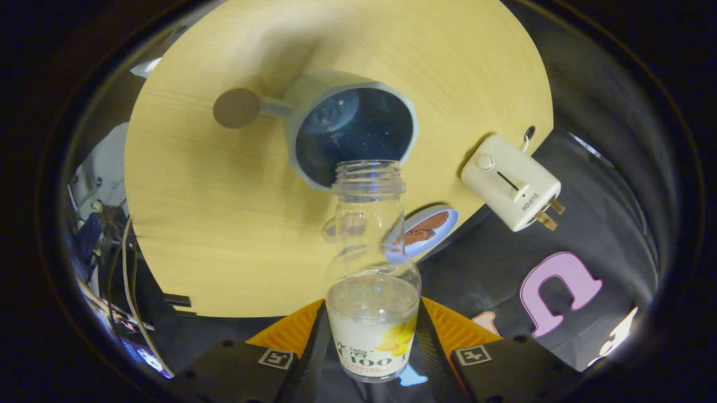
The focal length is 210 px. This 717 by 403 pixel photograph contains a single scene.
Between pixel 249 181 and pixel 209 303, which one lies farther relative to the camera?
pixel 209 303

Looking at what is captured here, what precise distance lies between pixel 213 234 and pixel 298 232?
0.148 m

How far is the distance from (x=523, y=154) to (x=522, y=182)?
2.69 inches

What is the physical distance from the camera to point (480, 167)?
13.22 inches

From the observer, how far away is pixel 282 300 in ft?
1.806

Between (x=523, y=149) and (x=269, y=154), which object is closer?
(x=269, y=154)

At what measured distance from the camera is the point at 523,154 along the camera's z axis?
28.7cm

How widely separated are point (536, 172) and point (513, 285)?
1.837 feet

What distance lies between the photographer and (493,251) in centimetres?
65.7

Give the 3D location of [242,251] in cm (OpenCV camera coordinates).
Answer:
(-20.9, 9.6, 32.2)

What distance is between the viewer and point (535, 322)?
0.408 m

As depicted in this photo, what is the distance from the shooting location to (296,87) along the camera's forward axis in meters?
0.150

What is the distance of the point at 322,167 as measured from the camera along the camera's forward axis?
0.166m

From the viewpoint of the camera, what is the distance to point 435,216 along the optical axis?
0.454 metres

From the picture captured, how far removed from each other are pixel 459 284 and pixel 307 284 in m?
0.567

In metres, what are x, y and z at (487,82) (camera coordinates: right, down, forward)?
(0.196, -0.227, 0.232)

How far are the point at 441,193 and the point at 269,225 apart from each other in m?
0.350

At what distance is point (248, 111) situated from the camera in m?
0.087

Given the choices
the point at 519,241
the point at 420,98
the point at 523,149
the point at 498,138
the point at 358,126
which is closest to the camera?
the point at 358,126

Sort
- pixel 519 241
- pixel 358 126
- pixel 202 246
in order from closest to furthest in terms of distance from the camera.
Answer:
pixel 358 126, pixel 202 246, pixel 519 241

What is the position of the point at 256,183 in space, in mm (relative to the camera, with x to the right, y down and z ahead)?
(-128, -28, 241)

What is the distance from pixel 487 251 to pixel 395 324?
75.7 cm

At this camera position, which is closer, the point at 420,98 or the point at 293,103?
the point at 293,103
